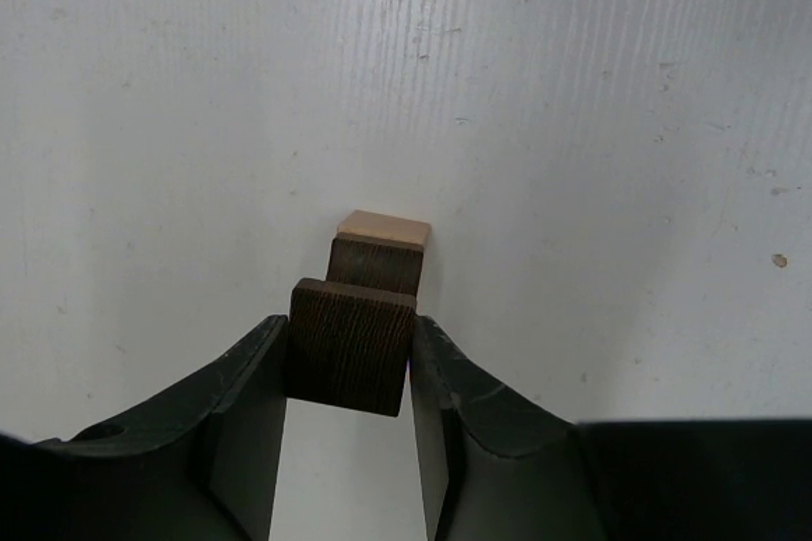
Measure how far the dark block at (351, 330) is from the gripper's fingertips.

1.7 cm

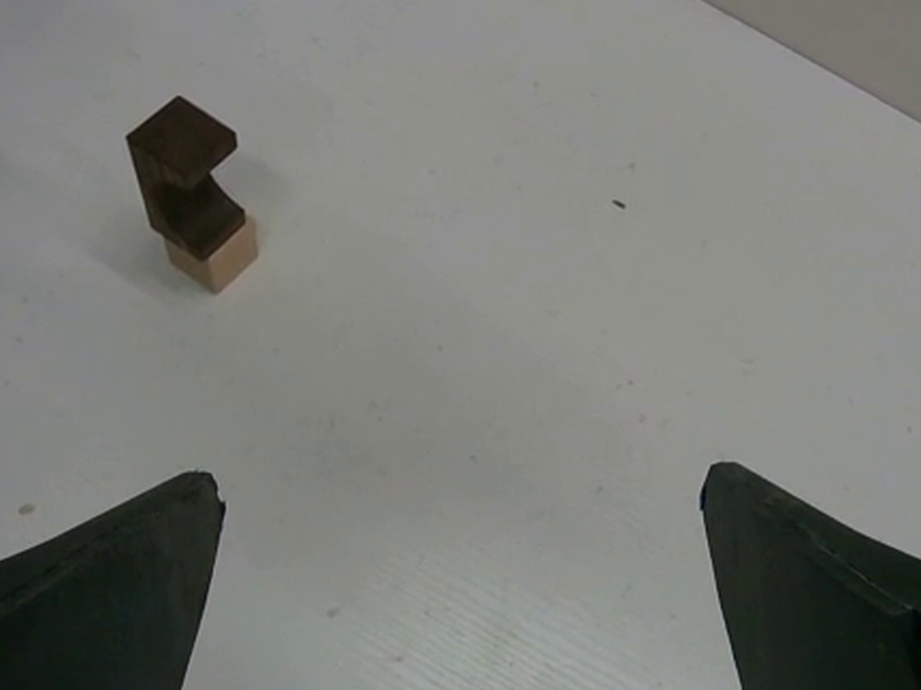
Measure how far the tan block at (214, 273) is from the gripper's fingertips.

26.7 cm

